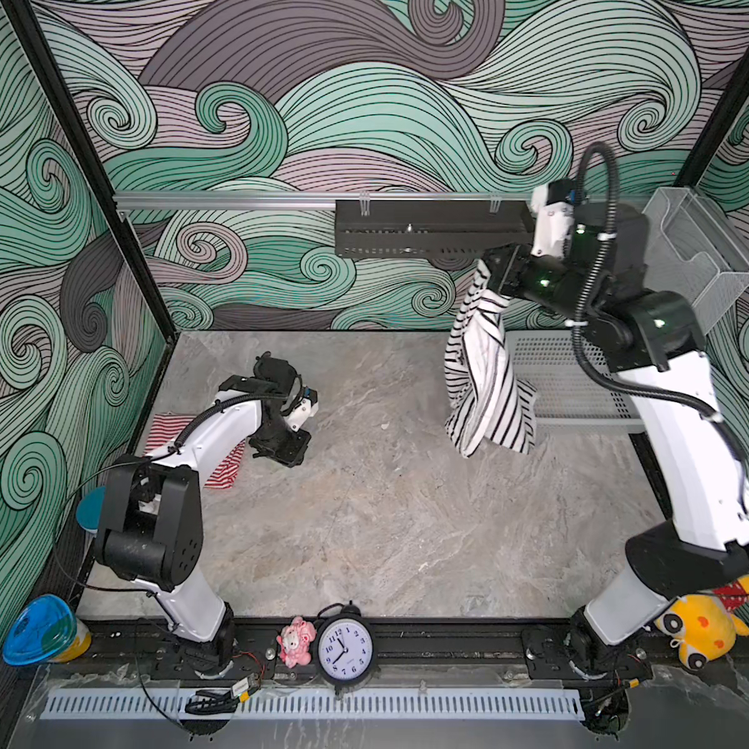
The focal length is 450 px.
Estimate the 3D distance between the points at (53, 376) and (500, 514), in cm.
88.9
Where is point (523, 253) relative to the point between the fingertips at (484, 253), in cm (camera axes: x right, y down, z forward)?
2.0, 2.6, -10.1
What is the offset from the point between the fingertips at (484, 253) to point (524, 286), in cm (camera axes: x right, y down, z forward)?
2.4, 6.3, -9.4
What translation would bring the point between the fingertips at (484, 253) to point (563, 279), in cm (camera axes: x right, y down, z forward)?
5.2, 6.4, -13.7
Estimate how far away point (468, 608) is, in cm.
79.8
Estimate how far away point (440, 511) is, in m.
0.914
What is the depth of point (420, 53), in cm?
77.7
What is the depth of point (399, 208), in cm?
96.0
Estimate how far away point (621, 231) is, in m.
0.417
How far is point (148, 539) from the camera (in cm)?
46.9
